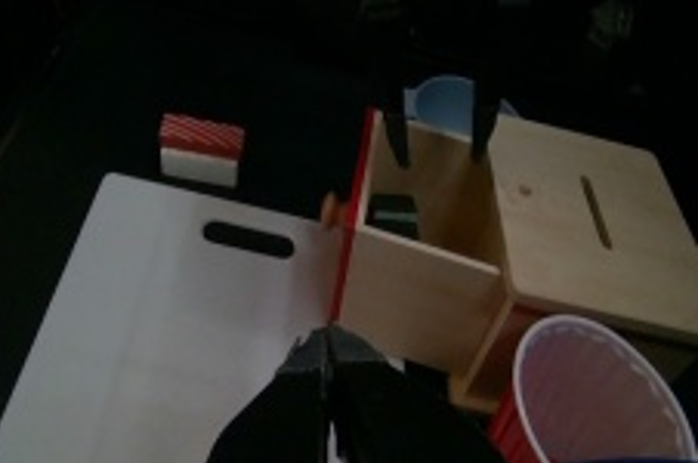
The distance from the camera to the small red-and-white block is forty centimetres.
